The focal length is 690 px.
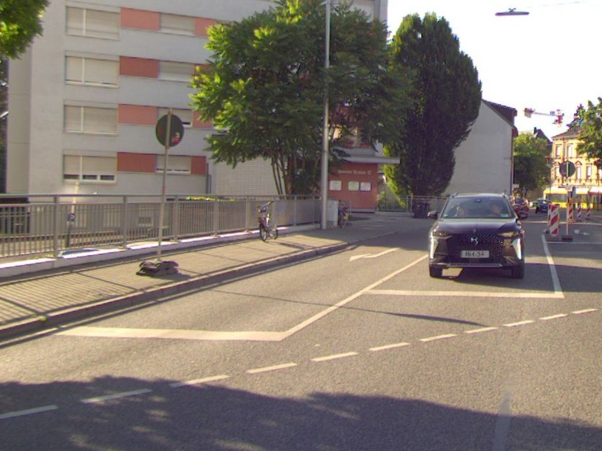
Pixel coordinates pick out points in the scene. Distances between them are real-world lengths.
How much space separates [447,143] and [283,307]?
49248 mm

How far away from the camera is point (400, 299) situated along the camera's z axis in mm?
10298

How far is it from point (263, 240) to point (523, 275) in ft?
30.5

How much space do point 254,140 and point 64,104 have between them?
18165mm

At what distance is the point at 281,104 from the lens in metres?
28.1

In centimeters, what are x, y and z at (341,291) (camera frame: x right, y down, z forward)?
(68, 103, 1138)

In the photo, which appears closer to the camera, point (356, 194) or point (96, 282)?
point (96, 282)

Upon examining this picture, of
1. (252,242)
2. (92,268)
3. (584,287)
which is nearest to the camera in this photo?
(584,287)

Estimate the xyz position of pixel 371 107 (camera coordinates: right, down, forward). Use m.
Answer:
(2.85, -4.59, 27.74)

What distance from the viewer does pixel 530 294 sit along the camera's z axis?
34.3ft

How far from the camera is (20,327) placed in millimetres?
8826

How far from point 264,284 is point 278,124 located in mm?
14948

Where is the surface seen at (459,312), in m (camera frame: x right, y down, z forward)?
(2.10, 1.12, 9.01)

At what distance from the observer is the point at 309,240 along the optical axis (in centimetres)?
2168

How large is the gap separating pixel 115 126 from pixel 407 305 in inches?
1417

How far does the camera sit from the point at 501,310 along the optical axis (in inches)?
362

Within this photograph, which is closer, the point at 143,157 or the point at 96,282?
the point at 96,282

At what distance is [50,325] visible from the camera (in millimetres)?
9124

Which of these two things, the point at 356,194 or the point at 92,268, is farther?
the point at 356,194

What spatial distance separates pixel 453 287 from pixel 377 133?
62.8 ft

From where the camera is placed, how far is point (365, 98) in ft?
97.1

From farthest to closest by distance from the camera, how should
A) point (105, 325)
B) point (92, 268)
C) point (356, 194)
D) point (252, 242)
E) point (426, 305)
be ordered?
point (356, 194) > point (252, 242) > point (92, 268) > point (426, 305) > point (105, 325)

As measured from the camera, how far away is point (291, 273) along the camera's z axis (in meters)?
14.4
